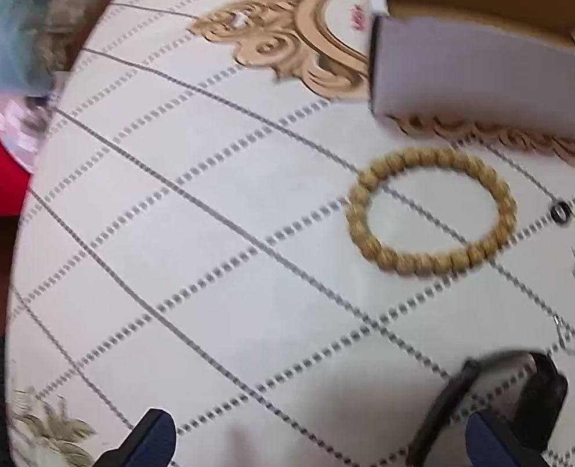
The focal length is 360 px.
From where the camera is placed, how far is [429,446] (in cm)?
12.2

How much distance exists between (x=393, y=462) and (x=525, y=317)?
93mm

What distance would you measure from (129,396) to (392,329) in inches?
5.29

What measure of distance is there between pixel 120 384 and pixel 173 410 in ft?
0.109

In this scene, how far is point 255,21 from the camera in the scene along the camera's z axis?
0.221 metres

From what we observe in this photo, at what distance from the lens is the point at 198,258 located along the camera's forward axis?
0.171m

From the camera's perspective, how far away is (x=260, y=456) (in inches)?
5.43

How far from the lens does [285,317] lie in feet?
0.511

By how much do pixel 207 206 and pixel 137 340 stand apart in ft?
0.251

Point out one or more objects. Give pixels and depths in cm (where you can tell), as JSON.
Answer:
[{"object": "open white cardboard box", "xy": [507, 71], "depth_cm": 12.7}, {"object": "wooden bead bracelet", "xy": [432, 213]}, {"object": "black band", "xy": [540, 405]}]

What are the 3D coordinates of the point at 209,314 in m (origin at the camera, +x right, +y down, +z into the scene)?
(-0.037, 0.037, 0.162)

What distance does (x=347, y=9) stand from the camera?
21.4 centimetres

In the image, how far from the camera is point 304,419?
14.1cm

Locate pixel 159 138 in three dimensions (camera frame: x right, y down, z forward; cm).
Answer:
(-7.6, -5.9, 19.9)

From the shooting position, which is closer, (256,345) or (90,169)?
(256,345)

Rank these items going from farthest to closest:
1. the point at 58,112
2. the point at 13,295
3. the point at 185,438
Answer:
the point at 58,112
the point at 13,295
the point at 185,438

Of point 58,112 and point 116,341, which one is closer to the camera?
point 116,341

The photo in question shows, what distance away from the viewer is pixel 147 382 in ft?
0.513
